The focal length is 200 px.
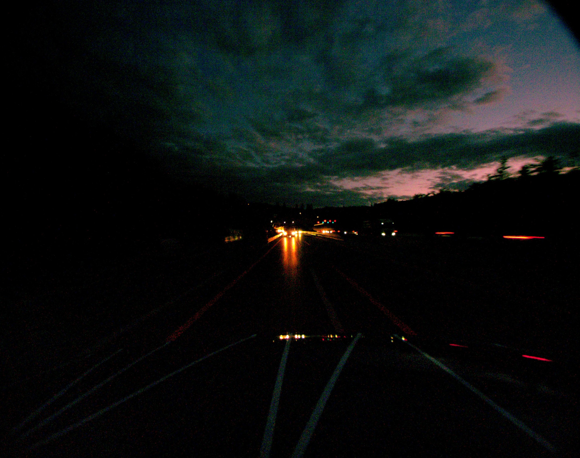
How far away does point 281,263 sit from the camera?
32.9 ft

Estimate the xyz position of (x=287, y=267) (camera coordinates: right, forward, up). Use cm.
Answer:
(-14, 909, -161)

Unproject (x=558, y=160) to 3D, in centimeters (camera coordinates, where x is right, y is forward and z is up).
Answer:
(4491, 3416, 1182)

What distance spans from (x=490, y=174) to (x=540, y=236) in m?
41.3

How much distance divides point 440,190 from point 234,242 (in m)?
65.4

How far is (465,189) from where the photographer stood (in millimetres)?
57213

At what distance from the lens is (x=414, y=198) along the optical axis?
72098 mm

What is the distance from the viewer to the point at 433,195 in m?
68.9

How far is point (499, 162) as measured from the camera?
145 feet

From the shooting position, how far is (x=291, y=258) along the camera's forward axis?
1182 centimetres

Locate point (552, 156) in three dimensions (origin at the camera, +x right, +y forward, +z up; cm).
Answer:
(4718, 3682, 1345)

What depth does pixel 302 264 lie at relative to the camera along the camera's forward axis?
387 inches

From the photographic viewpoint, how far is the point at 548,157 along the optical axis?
121 feet

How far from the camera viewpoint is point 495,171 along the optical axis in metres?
46.2

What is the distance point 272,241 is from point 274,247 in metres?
10.6
